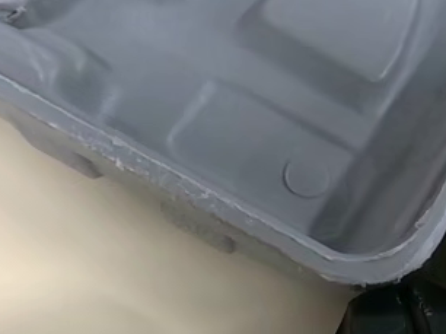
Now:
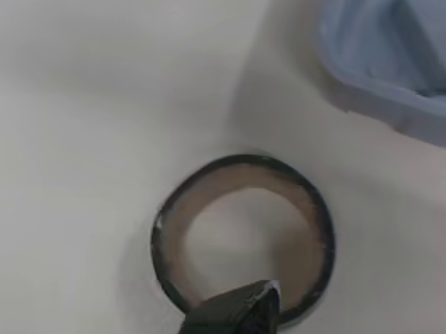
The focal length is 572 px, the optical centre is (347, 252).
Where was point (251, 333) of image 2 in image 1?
on the gripper
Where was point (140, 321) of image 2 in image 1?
out of view
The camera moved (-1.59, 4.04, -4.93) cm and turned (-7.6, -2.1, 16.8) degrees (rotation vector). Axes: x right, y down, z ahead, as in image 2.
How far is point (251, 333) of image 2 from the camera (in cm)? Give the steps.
Match in image 1: it moves with the camera, so can't triangulate
Depth by eye ≈ 8.1 cm
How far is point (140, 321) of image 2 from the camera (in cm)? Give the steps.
Match in image 1: out of view, so can't triangulate
Depth by eye ≈ 13.2 cm
